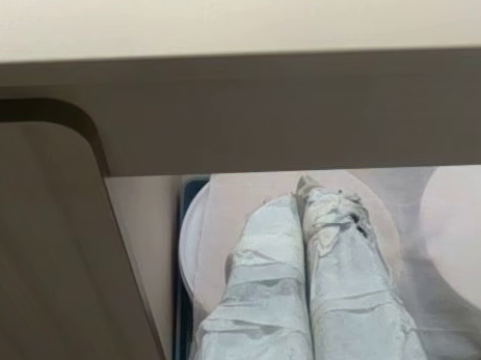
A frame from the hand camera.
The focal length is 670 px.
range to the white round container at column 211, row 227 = 74 centimeters
